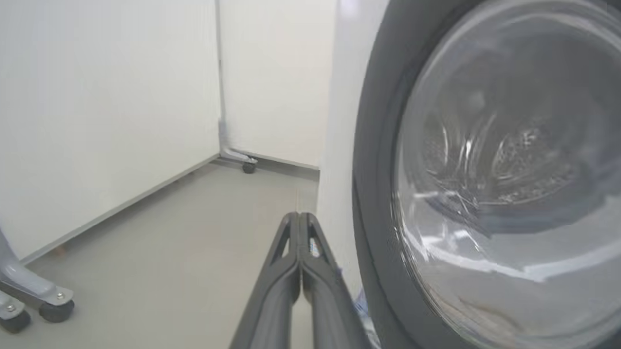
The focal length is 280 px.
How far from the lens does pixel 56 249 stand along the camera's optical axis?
755mm

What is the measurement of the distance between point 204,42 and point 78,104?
22.70 inches

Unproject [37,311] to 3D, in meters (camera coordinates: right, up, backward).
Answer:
(-0.624, -0.313, -0.569)

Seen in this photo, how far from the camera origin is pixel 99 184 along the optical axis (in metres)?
0.79

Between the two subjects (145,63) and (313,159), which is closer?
(145,63)

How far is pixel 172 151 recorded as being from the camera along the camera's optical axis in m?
1.06

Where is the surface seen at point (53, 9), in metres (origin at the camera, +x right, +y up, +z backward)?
(-0.585, 0.379, -0.594)

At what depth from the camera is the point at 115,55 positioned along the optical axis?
30.27 inches

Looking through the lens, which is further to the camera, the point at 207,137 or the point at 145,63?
the point at 207,137

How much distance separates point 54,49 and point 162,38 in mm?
360

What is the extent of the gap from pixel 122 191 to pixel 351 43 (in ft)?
2.75

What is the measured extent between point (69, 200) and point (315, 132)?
2.891ft

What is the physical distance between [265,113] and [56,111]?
76.3 cm

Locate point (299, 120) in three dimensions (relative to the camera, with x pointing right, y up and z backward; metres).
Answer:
(-0.051, 0.235, -1.228)

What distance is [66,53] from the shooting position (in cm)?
64.1

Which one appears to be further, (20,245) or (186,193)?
(186,193)

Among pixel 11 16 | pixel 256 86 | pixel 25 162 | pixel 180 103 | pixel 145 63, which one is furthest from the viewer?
pixel 256 86

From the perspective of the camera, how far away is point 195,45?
107.6cm

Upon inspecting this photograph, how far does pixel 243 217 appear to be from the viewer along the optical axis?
3.340ft

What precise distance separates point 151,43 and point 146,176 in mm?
440

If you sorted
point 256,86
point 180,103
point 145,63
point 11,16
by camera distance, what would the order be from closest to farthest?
point 11,16
point 145,63
point 180,103
point 256,86

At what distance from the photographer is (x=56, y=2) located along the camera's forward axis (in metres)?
0.60

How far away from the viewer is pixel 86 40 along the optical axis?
0.68 metres
